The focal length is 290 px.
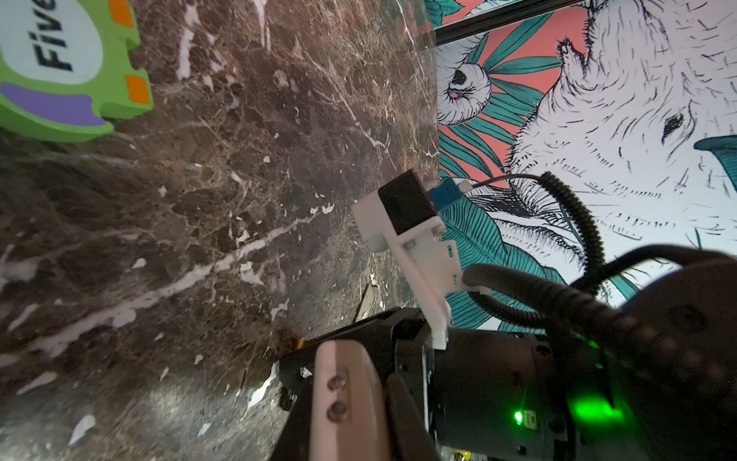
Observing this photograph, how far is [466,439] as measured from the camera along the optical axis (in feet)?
0.465

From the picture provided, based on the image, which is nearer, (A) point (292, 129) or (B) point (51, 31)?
(B) point (51, 31)

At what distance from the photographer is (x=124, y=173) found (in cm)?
11.3

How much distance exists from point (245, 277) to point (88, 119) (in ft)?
0.333

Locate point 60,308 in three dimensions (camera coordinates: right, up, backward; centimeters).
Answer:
(-10.8, -2.5, -9.4)

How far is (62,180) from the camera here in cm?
9.5

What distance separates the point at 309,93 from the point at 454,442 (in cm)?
23.9

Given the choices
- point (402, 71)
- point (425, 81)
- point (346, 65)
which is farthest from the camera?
point (425, 81)

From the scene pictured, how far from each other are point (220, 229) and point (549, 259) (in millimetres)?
776

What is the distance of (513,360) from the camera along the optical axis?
0.144m

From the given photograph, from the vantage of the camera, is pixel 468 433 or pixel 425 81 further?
pixel 425 81

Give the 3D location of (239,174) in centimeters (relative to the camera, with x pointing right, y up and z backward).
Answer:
(-7.7, 3.1, -16.6)

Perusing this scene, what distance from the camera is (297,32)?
22.0 cm

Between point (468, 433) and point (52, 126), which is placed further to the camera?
point (468, 433)

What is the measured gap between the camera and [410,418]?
72 mm

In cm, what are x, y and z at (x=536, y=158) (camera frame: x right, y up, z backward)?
(41.6, 16.8, -73.6)

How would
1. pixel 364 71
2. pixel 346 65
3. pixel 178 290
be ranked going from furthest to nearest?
pixel 364 71 → pixel 346 65 → pixel 178 290

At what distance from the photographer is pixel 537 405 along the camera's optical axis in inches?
5.21

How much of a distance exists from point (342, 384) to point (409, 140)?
470 millimetres

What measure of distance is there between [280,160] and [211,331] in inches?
4.36

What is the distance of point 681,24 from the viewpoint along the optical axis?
63.3 centimetres

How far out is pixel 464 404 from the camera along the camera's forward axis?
14.1cm

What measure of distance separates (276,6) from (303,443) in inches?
9.46
